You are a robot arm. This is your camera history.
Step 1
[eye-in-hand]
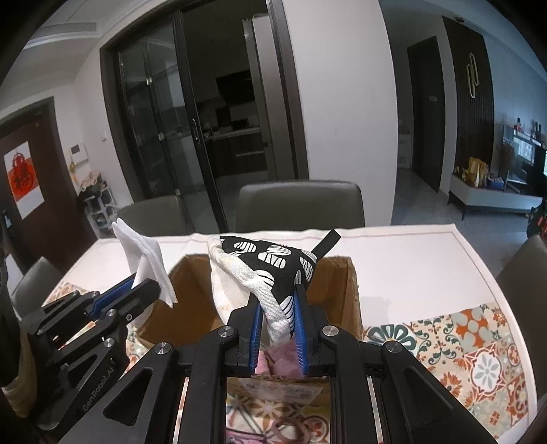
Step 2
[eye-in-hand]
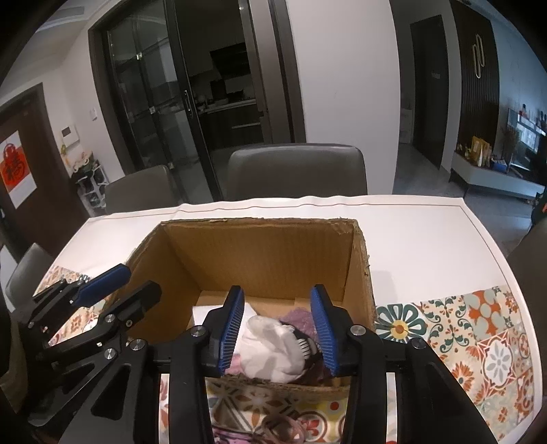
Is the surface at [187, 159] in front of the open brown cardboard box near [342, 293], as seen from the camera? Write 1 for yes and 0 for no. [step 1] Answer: 0
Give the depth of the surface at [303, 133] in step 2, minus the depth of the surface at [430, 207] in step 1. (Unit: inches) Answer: -28.1
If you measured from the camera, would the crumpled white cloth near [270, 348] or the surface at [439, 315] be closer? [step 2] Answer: crumpled white cloth near [270, 348]
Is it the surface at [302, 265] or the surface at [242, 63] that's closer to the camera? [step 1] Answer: surface at [302, 265]
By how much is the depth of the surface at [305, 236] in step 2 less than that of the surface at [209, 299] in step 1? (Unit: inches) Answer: 5.1
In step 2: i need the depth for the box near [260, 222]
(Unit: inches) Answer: 8.1
